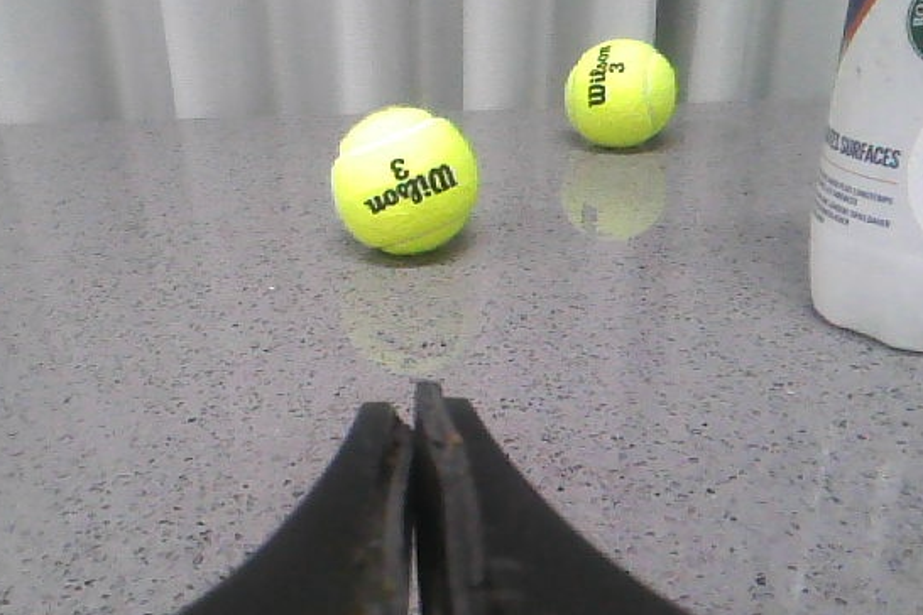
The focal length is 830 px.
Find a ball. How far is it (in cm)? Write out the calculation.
Pixel: (621, 85)
Edges: (565, 92), (675, 92)
Size in pixels = 675 − 565 = 110 px
True size ≈ 6.5 cm
Depth = focal length × true size / size in pixels = 830 × 6.5 / 110 = 49.0 cm
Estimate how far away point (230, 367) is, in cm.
29.9
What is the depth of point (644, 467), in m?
0.24
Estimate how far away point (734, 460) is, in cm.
24.1
